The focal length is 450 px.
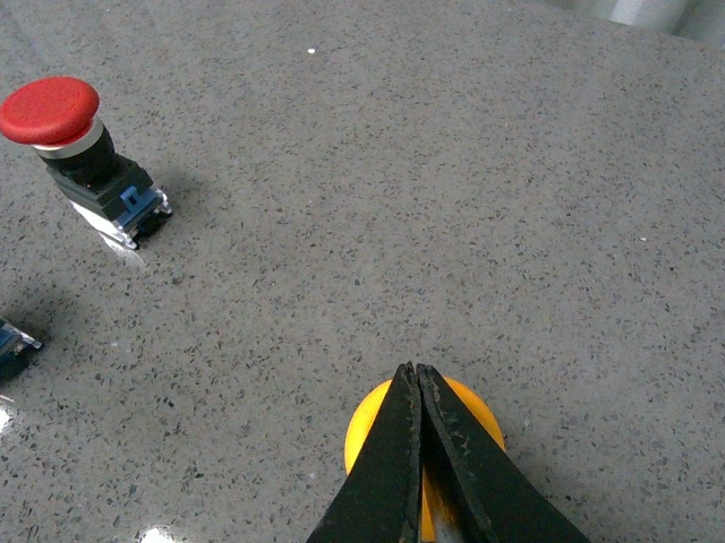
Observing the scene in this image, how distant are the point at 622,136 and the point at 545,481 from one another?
21.0cm

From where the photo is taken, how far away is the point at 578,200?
0.806 ft

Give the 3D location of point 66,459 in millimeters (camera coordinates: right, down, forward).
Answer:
(-121, 75, 182)

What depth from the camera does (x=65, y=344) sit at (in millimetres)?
207

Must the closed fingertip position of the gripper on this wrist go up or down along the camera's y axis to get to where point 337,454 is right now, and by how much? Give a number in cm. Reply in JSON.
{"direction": "down", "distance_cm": 4.9}

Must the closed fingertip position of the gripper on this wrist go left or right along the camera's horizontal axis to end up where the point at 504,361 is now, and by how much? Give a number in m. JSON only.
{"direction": "right", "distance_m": 0.055}

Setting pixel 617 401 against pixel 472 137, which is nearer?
pixel 617 401

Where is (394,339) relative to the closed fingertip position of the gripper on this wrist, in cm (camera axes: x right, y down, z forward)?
(0.7, 0.6, 10.6)

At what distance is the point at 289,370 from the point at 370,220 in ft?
0.301

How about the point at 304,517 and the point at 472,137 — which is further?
the point at 472,137

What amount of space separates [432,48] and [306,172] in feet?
0.485

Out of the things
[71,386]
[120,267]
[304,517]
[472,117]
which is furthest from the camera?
[472,117]

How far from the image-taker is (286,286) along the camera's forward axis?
22.3 cm

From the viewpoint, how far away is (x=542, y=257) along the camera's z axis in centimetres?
22.7

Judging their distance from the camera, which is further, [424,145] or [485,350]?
[424,145]

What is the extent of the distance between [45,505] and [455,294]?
0.191m

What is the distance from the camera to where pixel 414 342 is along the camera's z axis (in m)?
0.205

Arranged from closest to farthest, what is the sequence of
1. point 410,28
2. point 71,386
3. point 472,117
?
point 71,386, point 472,117, point 410,28

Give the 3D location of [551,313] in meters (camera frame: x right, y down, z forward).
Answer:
(0.088, 0.017, 0.210)

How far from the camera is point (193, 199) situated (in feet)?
0.835

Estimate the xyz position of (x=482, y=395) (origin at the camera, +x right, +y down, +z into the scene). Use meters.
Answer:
(0.051, 0.051, 0.192)

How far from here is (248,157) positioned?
0.889 ft

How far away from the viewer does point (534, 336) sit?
205mm

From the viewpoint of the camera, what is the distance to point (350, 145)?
10.79 inches

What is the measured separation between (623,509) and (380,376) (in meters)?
0.105

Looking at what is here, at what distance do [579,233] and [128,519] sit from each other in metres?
0.241

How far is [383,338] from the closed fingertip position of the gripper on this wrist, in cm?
10.6
